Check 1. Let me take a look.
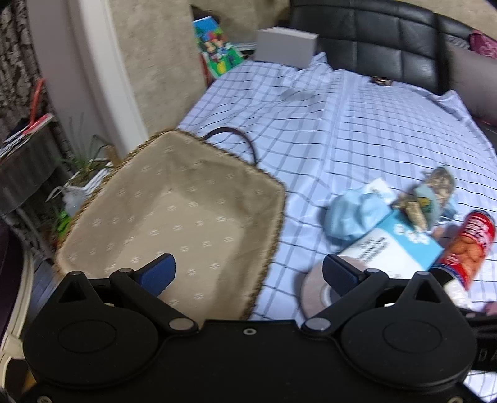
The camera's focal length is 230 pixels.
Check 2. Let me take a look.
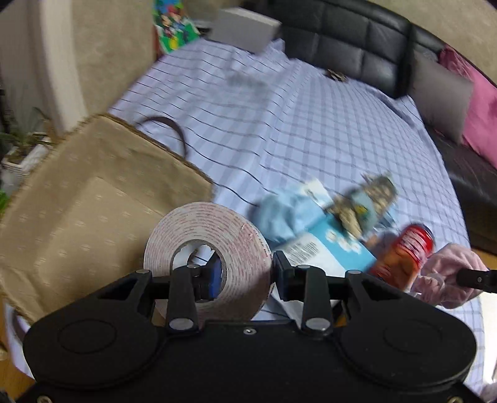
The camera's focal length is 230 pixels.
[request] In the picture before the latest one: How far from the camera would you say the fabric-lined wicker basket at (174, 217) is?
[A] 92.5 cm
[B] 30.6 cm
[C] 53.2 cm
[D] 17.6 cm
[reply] B
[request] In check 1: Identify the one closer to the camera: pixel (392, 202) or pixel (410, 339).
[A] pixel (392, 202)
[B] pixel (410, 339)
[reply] B
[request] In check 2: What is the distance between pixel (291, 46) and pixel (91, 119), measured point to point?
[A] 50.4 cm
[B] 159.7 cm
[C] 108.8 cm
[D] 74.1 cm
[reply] C
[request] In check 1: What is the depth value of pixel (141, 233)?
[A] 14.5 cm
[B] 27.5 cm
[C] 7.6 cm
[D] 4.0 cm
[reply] B
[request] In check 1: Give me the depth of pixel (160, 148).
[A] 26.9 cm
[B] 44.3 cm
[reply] A
